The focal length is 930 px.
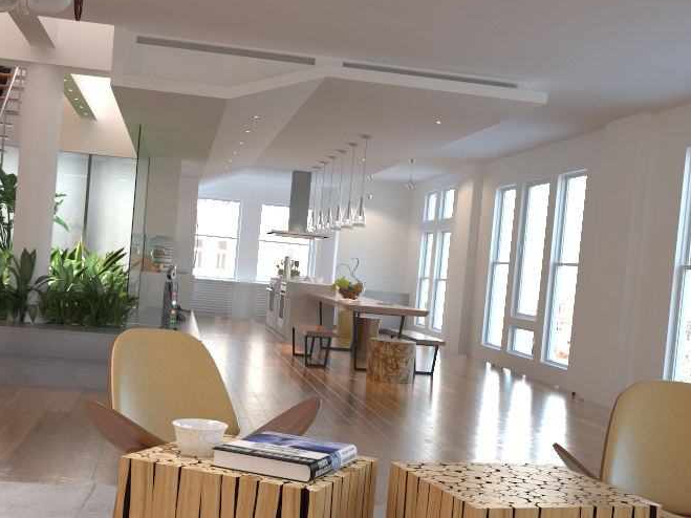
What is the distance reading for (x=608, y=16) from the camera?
5691 mm

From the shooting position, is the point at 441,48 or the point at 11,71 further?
the point at 11,71

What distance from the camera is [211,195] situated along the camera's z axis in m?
16.9

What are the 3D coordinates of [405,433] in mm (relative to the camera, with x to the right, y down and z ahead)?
(399, 1165, 6159)

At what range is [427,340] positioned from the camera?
990cm

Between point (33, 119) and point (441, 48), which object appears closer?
point (441, 48)

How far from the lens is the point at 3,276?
8.63 meters

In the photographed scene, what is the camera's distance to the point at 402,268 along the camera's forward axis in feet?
55.9

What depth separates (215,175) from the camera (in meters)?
14.6

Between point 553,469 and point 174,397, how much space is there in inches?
65.5

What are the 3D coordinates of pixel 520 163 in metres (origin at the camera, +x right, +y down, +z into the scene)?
(2.20, -1.20, 11.79)

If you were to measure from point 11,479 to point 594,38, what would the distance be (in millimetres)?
4490

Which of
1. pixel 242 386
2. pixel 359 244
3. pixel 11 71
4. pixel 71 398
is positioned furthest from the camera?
pixel 359 244

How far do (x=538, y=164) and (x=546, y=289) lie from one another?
1610mm

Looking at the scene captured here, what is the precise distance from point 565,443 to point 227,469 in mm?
4462

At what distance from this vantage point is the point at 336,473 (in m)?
2.41

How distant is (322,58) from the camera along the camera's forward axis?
7384 millimetres

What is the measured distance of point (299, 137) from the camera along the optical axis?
1082cm

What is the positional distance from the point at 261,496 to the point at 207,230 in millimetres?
15050

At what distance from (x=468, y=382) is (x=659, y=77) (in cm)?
383

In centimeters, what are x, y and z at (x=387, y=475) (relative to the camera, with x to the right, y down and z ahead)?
(22, 113, 482)

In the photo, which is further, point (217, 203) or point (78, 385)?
point (217, 203)

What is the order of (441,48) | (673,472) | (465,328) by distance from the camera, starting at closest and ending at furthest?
(673,472)
(441,48)
(465,328)
